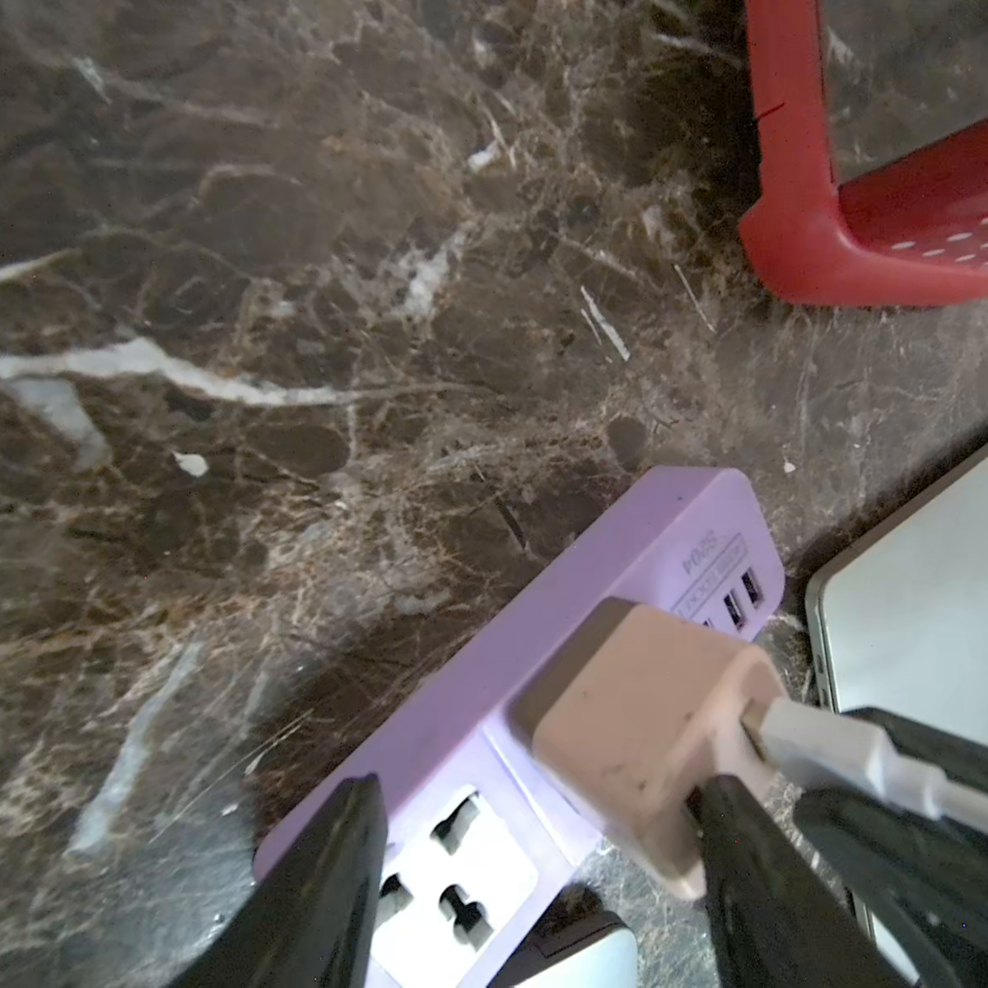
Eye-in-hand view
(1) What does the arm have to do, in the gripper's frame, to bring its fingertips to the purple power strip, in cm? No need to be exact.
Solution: 4 right / 1 up / 7 forward
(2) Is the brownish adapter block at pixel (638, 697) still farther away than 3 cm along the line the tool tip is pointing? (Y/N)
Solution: N.
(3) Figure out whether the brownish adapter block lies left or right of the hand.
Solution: right
